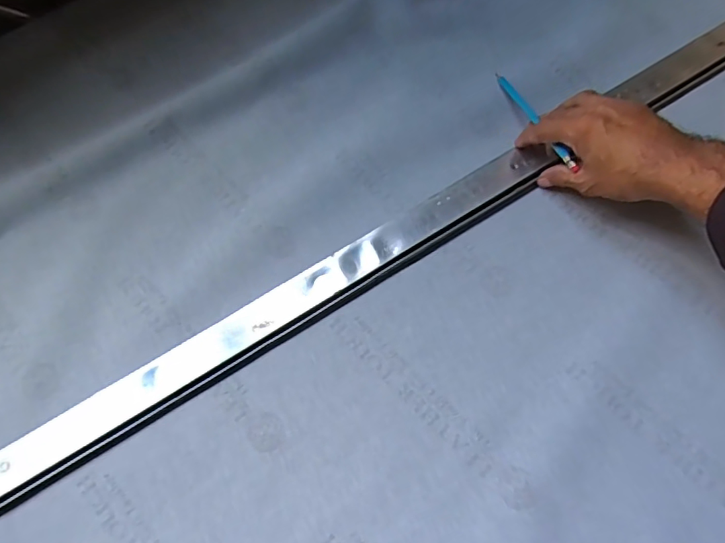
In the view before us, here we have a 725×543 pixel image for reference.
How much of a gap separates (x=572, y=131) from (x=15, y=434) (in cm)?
56.6

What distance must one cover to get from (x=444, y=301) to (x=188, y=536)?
0.988 feet

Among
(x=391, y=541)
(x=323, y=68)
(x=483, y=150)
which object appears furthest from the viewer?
(x=323, y=68)

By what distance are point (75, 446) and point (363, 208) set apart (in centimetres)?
34.4

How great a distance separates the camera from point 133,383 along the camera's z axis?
0.445 metres

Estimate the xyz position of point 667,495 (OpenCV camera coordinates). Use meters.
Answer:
(0.249, 0.183, 0.405)

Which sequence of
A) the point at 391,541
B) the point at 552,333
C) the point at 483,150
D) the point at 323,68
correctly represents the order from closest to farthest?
the point at 391,541
the point at 552,333
the point at 483,150
the point at 323,68

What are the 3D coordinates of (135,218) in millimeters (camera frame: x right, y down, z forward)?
(-238, -55, 519)

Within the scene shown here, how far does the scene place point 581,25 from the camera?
23.13 inches

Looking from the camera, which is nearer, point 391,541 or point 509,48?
point 391,541

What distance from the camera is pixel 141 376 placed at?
447 mm

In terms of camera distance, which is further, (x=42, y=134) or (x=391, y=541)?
(x=42, y=134)

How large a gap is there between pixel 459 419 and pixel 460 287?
124 mm

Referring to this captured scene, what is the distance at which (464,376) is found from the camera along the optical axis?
0.449 m

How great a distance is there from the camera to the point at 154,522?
415 mm

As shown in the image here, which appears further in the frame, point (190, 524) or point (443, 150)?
point (443, 150)

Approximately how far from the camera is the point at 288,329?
1.533 feet

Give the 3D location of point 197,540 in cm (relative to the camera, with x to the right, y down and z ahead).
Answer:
(-13.6, 22.2, 40.8)

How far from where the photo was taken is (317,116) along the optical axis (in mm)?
559

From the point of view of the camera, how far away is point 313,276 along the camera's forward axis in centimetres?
47.5

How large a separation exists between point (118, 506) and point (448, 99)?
515 millimetres

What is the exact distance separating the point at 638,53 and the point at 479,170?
0.254 m

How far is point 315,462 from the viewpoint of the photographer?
428 mm
